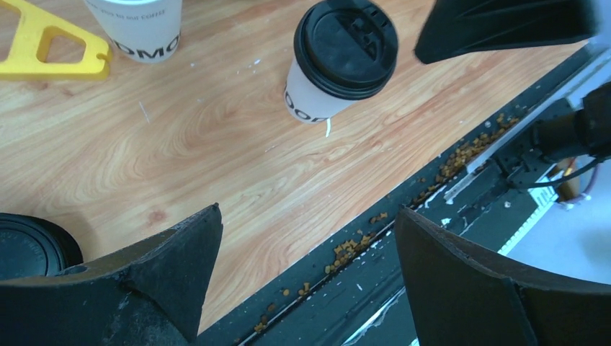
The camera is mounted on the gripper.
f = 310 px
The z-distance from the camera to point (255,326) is 0.324 m.
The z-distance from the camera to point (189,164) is 0.314 m.
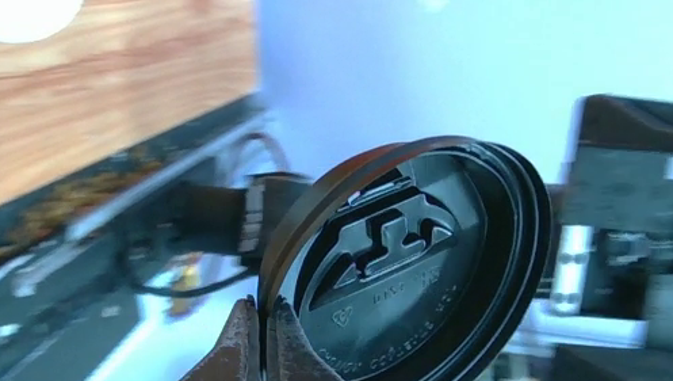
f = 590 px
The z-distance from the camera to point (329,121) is 0.805 m.
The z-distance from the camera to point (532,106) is 0.753 m.
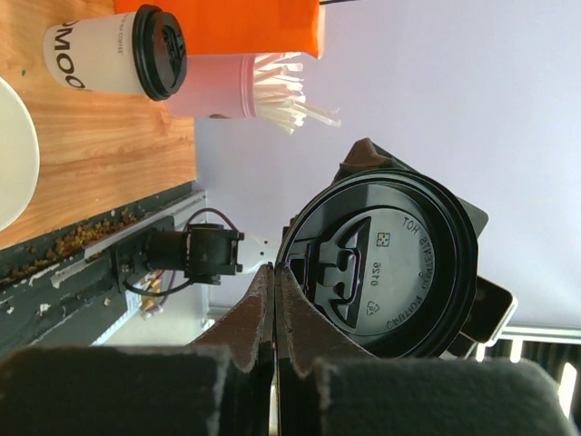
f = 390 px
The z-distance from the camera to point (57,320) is 0.411 m.
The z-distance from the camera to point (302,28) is 0.483 m.
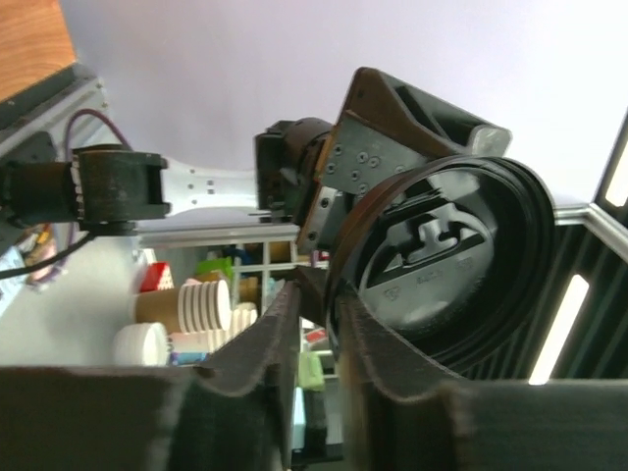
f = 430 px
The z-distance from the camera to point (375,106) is 0.185 m.
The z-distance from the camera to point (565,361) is 3.028 m.
